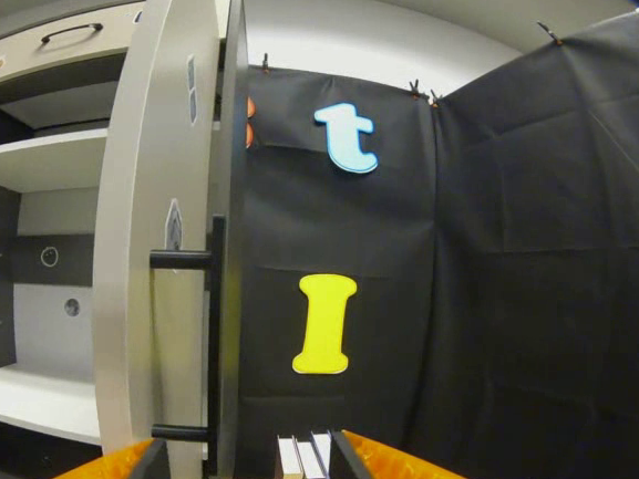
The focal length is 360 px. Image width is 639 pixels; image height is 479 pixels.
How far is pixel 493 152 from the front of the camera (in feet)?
3.053

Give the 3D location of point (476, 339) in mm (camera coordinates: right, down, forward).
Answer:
(441, 284, 866)

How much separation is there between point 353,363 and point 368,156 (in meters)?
0.696

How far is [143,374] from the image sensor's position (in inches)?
5.04

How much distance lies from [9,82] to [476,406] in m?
1.309

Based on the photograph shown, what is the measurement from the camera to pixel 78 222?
587 mm

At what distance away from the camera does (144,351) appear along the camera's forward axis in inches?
5.23

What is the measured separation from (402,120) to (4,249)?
1221 mm

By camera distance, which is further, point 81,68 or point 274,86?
point 274,86

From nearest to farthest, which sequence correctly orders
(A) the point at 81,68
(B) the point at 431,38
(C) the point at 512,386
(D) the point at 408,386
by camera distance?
(A) the point at 81,68, (C) the point at 512,386, (D) the point at 408,386, (B) the point at 431,38

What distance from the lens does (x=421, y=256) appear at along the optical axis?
104.7 cm

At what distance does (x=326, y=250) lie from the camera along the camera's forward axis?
0.987 metres

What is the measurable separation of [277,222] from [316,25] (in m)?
1.017

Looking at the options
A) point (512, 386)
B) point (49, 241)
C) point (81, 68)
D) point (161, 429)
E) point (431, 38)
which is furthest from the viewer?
point (431, 38)

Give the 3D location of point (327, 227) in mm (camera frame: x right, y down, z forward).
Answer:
(23, -39, 1000)

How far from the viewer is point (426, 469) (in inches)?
3.67

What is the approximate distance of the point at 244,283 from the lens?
91.8 centimetres

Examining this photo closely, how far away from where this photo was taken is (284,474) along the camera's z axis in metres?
0.432

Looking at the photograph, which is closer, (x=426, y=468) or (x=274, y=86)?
(x=426, y=468)

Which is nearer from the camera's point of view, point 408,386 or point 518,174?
point 518,174

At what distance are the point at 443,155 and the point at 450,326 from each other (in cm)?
61.5

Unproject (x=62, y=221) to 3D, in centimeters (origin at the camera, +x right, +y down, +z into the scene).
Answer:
(-51.2, -5.8, 58.1)

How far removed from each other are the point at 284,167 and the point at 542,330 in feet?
2.742
